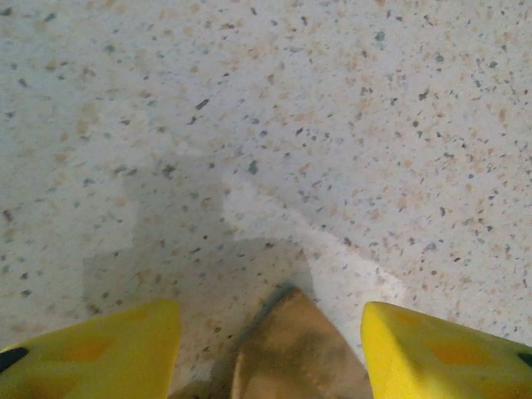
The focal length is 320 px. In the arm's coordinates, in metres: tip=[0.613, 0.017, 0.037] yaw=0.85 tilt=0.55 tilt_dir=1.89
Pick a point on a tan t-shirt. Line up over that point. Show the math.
Tan t-shirt: at (291, 353)
Going straight down, the gripper lands at: (254, 298)
Offset right in the image ≈ 0.014 m
Offset up in the image ≈ -0.020 m
Image right, in the arm's axes = (cos(yaw), sin(yaw)) = (cos(0.85), sin(0.85)) = (0.660, 0.751)
Image up, in the arm's axes = (-sin(yaw), cos(yaw)) = (-0.751, 0.660)
Move = offset right × image right + offset up × image up = 0.014 × (0.660, 0.751) + (-0.020) × (-0.751, 0.660) = (0.024, -0.003) m
Target = tip + move = (0.613, 0.017) + (0.024, -0.003) = (0.637, 0.014) m
Length of the move = √(0.024² + (-0.003)²) = 0.024 m
Lined up already (within 0.02 m)? 0.024 ≥ 0.02, so no
